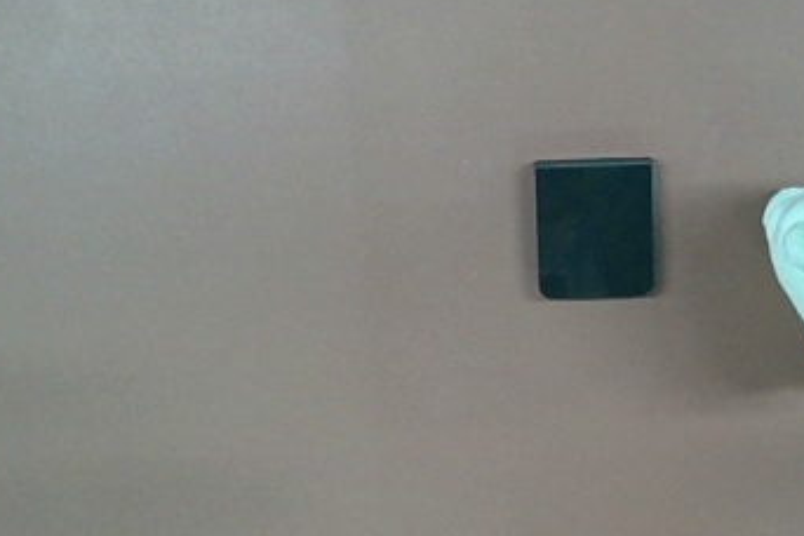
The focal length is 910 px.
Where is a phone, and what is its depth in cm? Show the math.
Pixel: (595, 226)
Edge pixels: (593, 161), (598, 299)
Apparent span = sqrt((598 - 593)^2 + (299 - 161)^2) = 138 px
Real span: about 8.5 cm
Distance from the camera = focal length * real span / apparent span = 910 * 8.5 / 138 = 56.1 cm
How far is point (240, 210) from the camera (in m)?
0.570
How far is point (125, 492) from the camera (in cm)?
60.5
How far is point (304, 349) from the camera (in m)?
0.584
